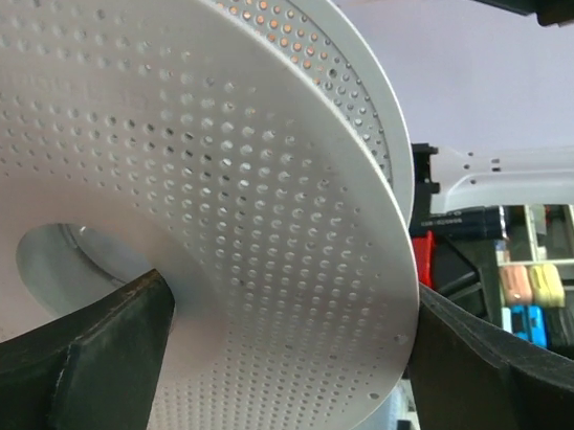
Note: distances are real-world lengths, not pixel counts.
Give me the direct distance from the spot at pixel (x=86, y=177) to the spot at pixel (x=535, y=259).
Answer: ~4573 mm.
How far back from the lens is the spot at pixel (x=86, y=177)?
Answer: ~105 mm.
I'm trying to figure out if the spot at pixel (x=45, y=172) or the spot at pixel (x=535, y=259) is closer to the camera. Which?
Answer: The spot at pixel (x=45, y=172).
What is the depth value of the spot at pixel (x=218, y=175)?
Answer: ~98 mm.
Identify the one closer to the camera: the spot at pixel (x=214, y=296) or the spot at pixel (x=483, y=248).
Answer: The spot at pixel (x=214, y=296).
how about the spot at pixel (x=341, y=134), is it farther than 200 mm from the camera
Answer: No.
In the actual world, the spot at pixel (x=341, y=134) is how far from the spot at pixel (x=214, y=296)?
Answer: ~58 mm.
